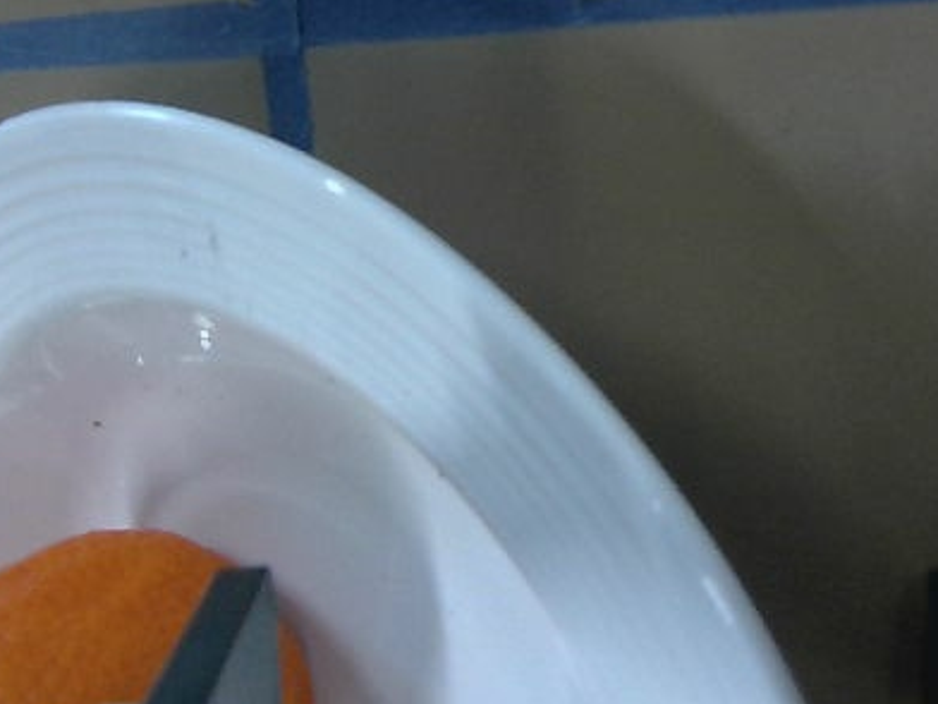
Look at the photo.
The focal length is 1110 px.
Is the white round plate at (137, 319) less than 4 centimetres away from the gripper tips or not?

no

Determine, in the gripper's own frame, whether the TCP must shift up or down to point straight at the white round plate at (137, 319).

up

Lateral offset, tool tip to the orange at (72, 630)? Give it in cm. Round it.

8 centimetres to the left

